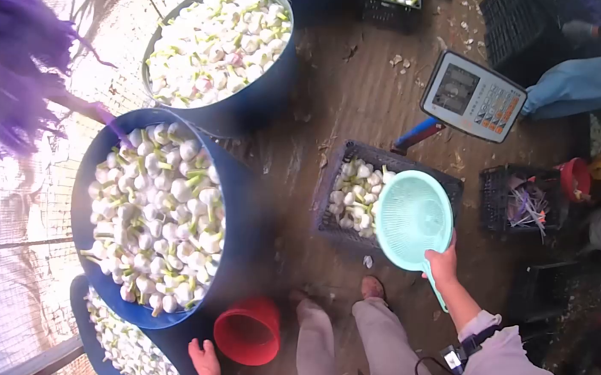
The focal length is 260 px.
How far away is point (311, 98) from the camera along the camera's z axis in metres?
1.102

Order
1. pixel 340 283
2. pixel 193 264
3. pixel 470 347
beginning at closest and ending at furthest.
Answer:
pixel 470 347 → pixel 193 264 → pixel 340 283

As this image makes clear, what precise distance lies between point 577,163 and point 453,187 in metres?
1.011

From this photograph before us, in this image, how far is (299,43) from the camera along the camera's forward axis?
111.2 centimetres

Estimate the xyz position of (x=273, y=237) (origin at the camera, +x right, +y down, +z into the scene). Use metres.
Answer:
(-0.111, 0.202, 1.052)

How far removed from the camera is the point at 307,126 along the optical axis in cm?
109.8

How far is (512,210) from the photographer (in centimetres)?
93.6

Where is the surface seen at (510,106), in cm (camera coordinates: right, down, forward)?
(46.9, -17.4, 42.8)

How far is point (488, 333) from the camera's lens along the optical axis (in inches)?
11.67

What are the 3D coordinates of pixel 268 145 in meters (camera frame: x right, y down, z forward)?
(-0.135, -0.176, 1.093)

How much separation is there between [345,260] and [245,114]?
74.9 centimetres

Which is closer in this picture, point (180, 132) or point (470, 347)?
point (470, 347)

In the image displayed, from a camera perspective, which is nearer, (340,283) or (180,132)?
(180,132)

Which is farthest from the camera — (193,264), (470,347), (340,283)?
(340,283)

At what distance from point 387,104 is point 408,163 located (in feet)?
1.329

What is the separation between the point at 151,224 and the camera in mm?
676

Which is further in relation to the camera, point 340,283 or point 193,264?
point 340,283

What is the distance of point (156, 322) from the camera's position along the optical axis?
2.069ft

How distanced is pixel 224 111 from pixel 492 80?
3.352 feet

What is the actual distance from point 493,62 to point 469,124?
102.7 cm

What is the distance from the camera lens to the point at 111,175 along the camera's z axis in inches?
25.93

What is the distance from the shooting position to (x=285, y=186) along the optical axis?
106.8 cm

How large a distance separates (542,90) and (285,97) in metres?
1.299
